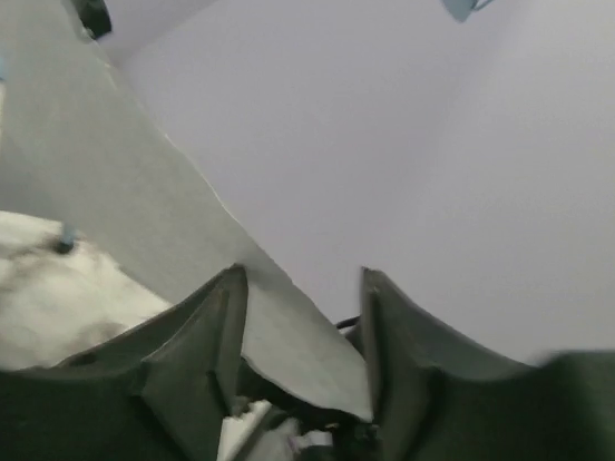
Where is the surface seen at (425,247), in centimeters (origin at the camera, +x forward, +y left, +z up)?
(76.5, -20.8, -3.0)

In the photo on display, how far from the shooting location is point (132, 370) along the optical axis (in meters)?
0.066

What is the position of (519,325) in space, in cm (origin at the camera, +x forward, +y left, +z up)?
(73.4, -36.3, -16.3)

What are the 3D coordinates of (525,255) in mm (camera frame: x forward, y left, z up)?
(730, -372, -43)

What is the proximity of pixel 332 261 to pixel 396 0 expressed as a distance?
1.609 feet

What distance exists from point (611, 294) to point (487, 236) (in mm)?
218

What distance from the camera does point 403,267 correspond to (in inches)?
30.43

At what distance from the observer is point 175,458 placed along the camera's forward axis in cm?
8.1

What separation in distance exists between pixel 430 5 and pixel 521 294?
0.537 meters

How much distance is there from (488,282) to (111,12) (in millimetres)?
809

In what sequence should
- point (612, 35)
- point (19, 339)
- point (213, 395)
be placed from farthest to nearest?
point (612, 35) > point (19, 339) > point (213, 395)

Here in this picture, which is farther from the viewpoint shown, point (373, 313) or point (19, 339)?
point (19, 339)

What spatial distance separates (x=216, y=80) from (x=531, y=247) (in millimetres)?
657

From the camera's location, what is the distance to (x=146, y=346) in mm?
82

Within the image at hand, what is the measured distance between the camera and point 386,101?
0.782 meters

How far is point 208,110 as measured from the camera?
85.4 centimetres

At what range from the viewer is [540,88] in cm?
72.4

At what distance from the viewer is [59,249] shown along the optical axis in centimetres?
47.9

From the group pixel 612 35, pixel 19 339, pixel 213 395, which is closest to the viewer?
pixel 213 395

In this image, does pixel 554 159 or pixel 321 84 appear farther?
pixel 321 84

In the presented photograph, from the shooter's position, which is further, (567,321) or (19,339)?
(567,321)

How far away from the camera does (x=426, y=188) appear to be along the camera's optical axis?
76.4cm

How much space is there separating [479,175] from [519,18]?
0.281m
